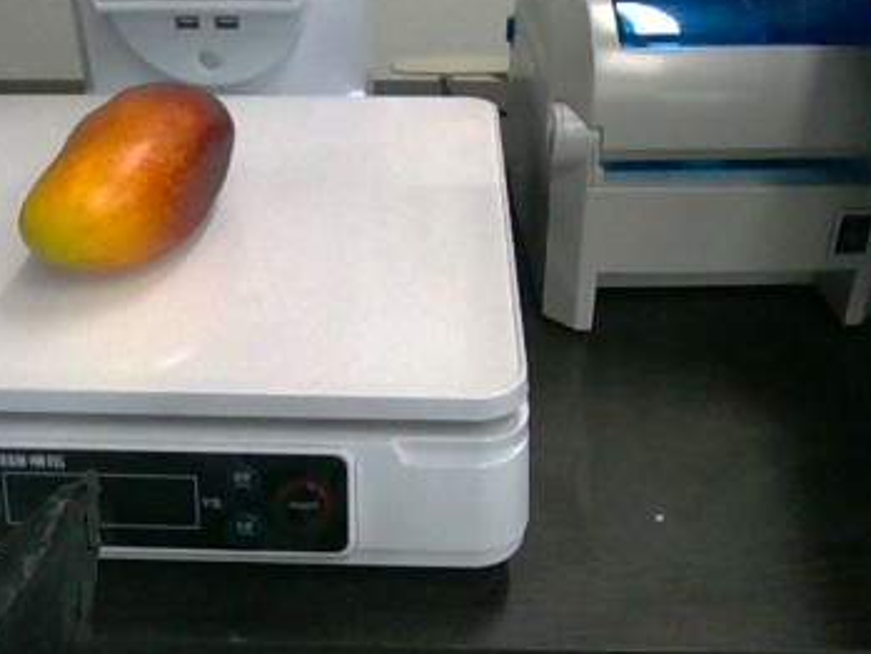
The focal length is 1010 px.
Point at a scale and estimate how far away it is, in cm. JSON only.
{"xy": [340, 275], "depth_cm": 40.1}
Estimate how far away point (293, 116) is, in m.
0.552
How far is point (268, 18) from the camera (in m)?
0.615
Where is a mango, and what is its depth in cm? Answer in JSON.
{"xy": [131, 180], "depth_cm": 37.7}
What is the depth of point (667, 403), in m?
0.472
